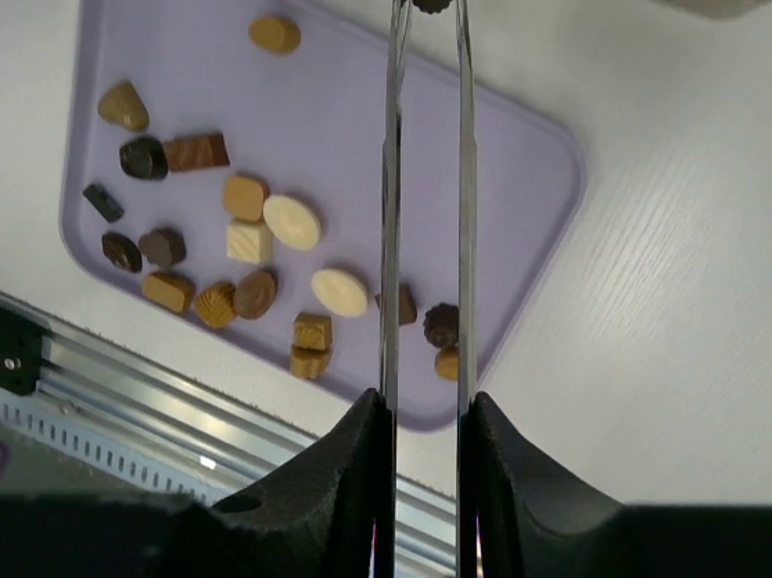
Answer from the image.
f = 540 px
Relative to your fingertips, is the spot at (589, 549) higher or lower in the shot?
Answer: Lower
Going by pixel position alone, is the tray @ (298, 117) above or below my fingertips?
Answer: Above
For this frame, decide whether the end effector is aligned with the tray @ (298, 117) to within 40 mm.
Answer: No
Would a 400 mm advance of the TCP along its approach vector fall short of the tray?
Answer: No
